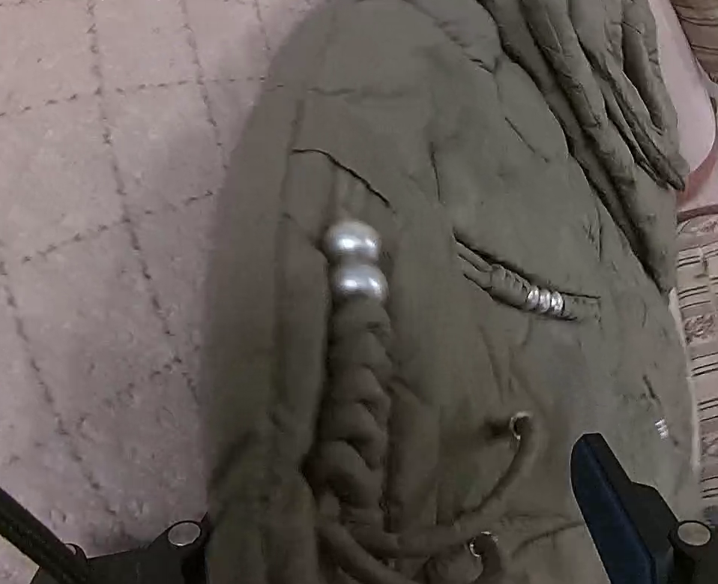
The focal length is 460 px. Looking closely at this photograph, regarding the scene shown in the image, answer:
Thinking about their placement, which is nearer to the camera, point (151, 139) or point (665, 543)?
point (665, 543)

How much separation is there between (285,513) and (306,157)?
76 mm

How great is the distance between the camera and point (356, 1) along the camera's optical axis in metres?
0.154

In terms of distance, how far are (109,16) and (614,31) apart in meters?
0.365

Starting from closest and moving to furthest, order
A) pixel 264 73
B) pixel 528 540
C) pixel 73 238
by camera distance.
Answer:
pixel 73 238 < pixel 264 73 < pixel 528 540

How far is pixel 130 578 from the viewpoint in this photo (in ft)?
0.218

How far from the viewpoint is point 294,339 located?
88 mm

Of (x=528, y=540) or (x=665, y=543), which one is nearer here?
(x=665, y=543)

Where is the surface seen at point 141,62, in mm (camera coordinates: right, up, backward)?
(-53, 53, -91)

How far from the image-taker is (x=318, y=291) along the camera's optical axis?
91 mm

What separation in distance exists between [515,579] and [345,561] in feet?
0.308

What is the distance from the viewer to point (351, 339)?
3.57 inches

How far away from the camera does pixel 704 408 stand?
26.26 inches

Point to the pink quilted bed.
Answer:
[34, 118]

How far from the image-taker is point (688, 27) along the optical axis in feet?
1.863

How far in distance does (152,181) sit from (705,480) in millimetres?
906

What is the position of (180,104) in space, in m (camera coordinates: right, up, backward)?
(-0.044, 0.044, -0.098)

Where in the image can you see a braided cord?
(363,388)

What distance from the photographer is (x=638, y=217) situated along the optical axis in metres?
0.353

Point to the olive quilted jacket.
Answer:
(461, 178)
